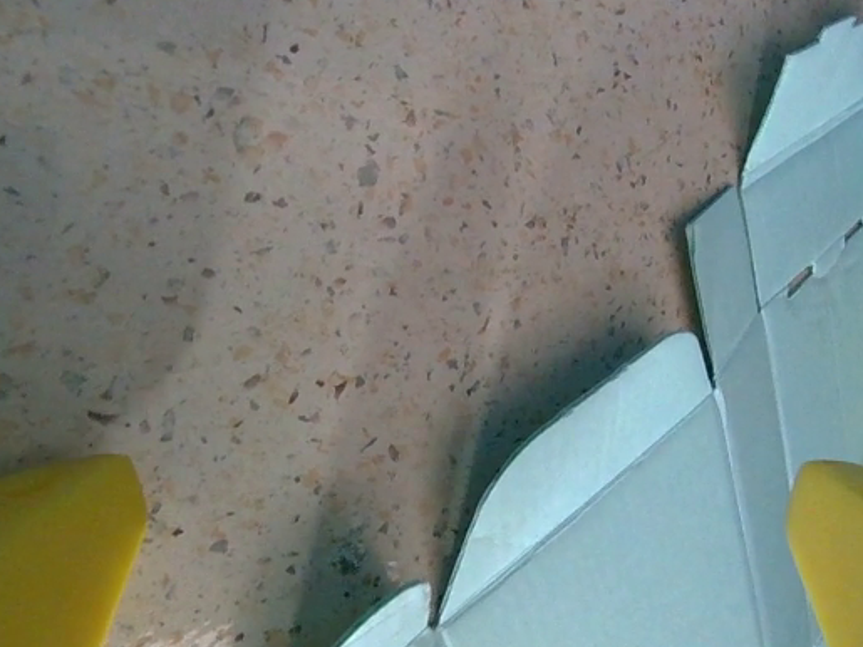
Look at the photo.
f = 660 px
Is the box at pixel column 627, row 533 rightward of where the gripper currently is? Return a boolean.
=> true
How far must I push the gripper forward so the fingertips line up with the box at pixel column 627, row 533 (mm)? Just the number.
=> 54
